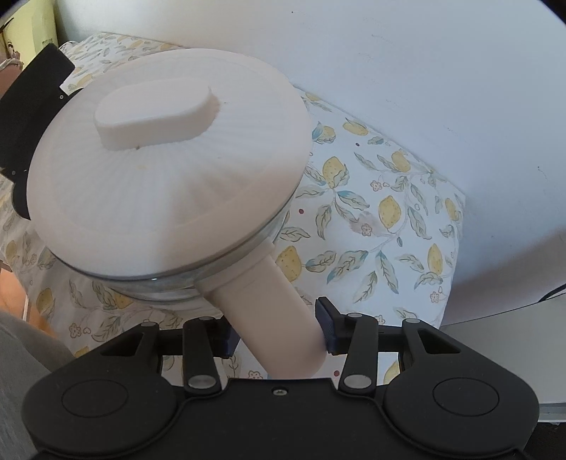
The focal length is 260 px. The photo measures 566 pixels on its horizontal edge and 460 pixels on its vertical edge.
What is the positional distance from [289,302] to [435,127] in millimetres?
353

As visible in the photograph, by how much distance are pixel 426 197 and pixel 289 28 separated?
317 millimetres

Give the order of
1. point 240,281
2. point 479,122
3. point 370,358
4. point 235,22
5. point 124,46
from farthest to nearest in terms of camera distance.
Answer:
1. point 124,46
2. point 235,22
3. point 479,122
4. point 240,281
5. point 370,358

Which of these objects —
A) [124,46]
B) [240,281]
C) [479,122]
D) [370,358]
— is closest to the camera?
[370,358]

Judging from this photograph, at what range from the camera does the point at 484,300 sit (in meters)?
0.51

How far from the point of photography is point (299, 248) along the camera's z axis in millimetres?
275

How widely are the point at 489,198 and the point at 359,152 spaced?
0.24m

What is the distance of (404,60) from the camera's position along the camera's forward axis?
0.25 m

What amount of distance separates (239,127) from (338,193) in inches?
8.30

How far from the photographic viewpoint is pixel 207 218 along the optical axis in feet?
0.33

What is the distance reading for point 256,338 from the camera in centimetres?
10.9

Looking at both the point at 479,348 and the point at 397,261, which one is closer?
the point at 397,261

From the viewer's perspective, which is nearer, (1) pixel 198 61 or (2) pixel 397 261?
(1) pixel 198 61

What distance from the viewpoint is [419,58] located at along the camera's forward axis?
0.24 metres

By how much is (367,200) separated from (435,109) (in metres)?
0.17

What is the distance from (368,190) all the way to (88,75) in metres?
0.56

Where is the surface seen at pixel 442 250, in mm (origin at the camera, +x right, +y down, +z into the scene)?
(217, 3, 301)

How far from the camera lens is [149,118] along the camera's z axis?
0.10m

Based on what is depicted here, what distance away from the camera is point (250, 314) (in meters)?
0.11

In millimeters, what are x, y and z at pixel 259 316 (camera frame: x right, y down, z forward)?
(-8, 29, 110)

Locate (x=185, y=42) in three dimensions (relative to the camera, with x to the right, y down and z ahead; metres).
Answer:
(-0.183, -0.407, 0.381)

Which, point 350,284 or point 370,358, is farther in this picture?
point 350,284

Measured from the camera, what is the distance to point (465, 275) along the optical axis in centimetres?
49.3
